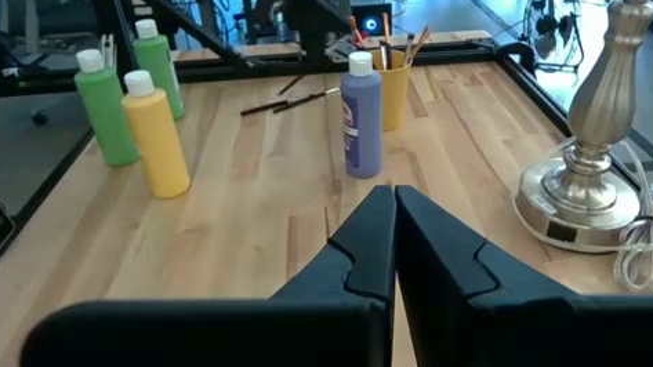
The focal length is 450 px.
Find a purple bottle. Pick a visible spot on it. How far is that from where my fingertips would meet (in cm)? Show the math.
Where the fingertips would meet: at (402, 211), depth ~ 10.9 cm
Purple bottle: at (359, 82), depth ~ 52.8 cm
Forward = object depth - fingertip depth = 52.8 - 10.9 = 41.9 cm
Right of the fingertips ~ -1.0 cm
Down from the fingertips ~ -8.0 cm
Distance = sqrt(forward**2 + right**2 + down**2) = sqrt(41.9**2 + (-1.0)**2 + (-8.0)**2) = 42.7 cm
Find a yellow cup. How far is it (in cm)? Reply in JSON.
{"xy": [396, 77], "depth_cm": 64.1}
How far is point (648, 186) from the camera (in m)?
0.489
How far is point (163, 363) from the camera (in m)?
0.035
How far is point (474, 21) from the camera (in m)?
3.391
